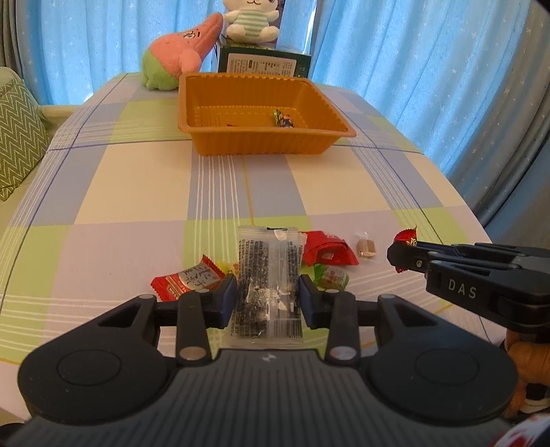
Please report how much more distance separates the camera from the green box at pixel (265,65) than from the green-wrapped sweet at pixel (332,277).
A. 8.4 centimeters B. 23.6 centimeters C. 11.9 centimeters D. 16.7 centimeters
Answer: B
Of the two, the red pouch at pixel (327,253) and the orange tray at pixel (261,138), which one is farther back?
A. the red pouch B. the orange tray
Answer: B
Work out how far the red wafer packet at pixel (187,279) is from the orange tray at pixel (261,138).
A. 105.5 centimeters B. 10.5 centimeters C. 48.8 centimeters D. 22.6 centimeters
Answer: D
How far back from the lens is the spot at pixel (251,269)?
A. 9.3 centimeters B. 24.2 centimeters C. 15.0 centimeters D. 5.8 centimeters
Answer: C
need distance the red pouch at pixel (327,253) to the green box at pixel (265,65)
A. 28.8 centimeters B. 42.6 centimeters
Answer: B
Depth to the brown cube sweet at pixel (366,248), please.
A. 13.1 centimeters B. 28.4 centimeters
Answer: B
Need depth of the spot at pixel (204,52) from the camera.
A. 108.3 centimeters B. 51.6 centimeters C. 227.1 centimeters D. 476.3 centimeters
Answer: B
